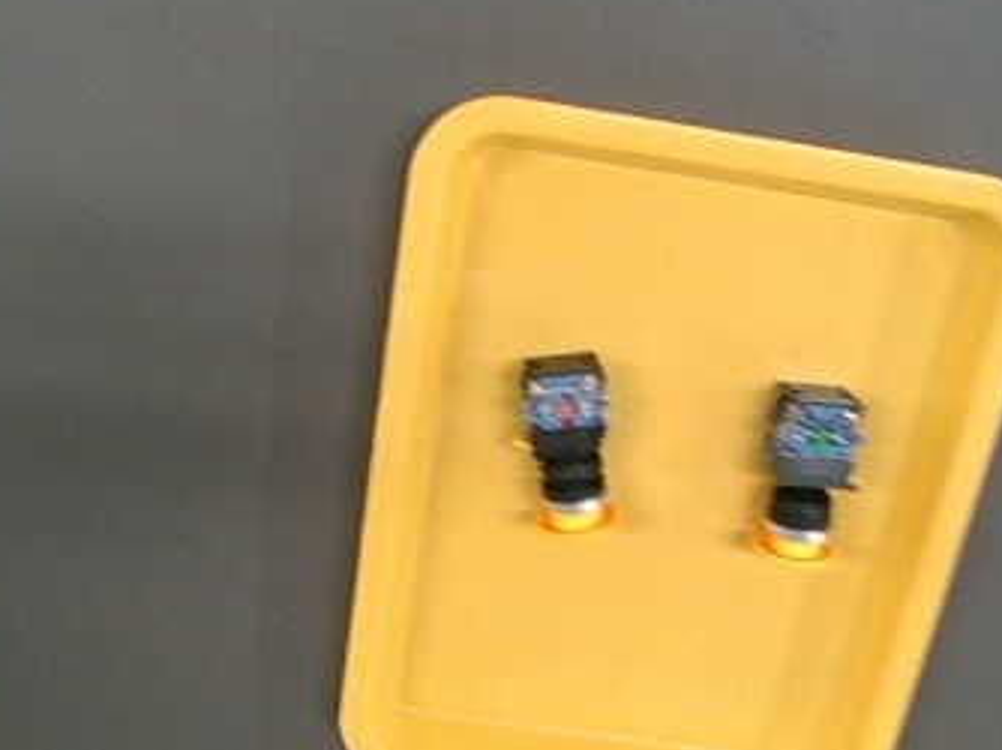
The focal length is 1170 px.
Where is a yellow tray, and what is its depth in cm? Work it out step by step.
Location: (640, 667)
Edge pixels: (376, 430), (970, 515)
Size in the image = sqrt((970 - 376)^2 + (515 - 430)^2) = 600 px
Real size ≈ 26.8 cm
Distance = focal length * real size / size in the image = 1170 * 26.8 / 600 = 52.3 cm
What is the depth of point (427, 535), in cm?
54.5
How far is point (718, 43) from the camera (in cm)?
47.3
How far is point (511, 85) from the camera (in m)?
0.478
